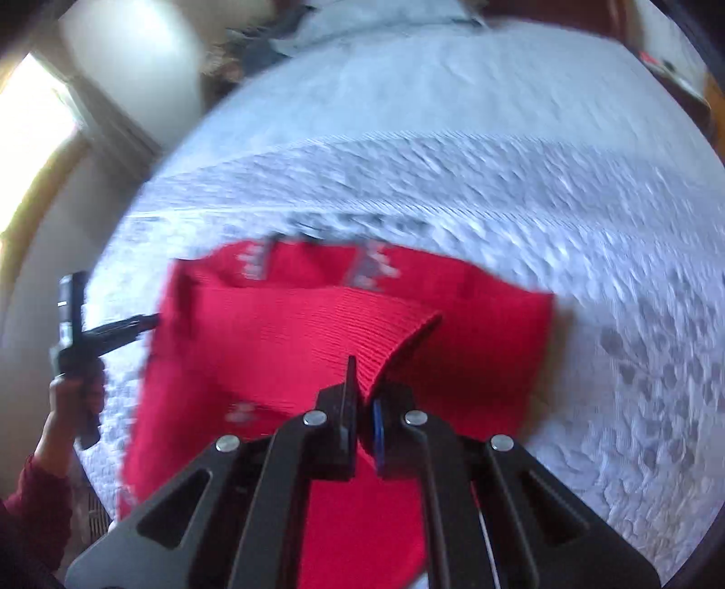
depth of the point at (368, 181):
366 millimeters.
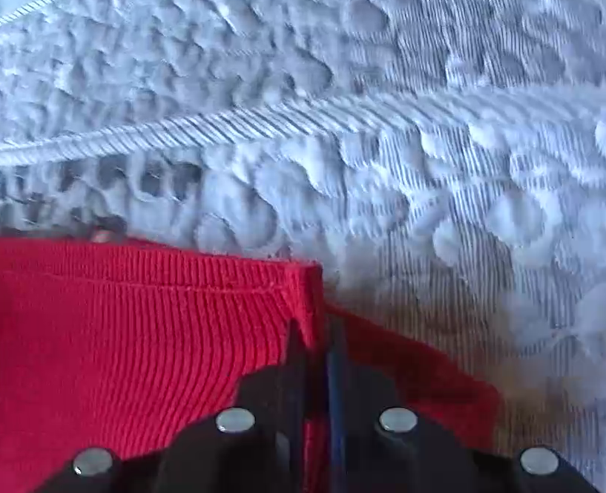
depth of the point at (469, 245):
147 millimeters.
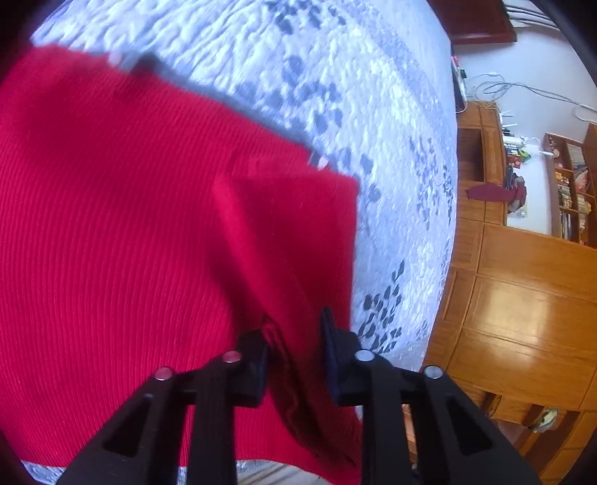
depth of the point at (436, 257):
475 millimeters.
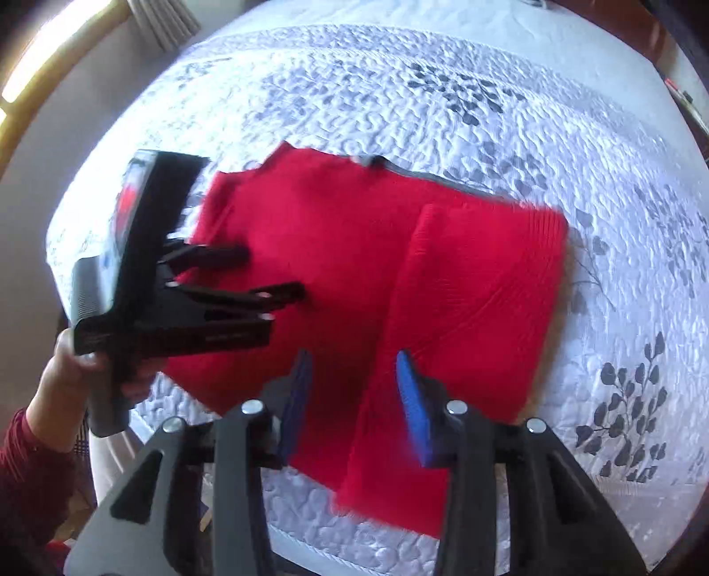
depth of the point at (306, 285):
224 millimeters.
